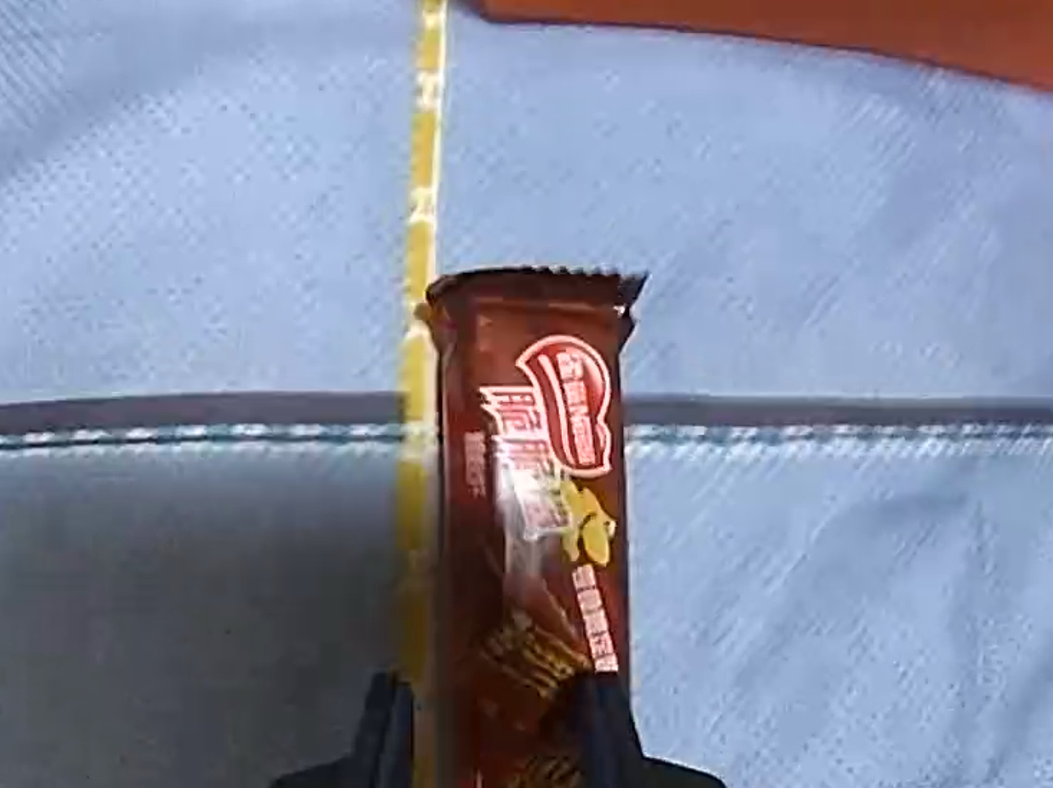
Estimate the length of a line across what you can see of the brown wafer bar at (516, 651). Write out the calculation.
True span ≈ 2.6 cm
Endpoints: (449, 649), (627, 655)
Span in pixels = √((627 − 449)² + (655 − 649)²) = 178 px
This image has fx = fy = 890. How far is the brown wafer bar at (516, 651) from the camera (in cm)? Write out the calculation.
Depth = focal length × true span / span in pixels = 890 × 2.6 / 178 = 13.0 cm
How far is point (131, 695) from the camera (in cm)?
13.0
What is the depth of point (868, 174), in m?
0.16
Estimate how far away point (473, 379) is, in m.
0.13
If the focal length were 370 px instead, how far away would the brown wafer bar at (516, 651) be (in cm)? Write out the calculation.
Depth = focal length × true span / span in pixels = 370 × 2.6 / 178 = 5.4 cm
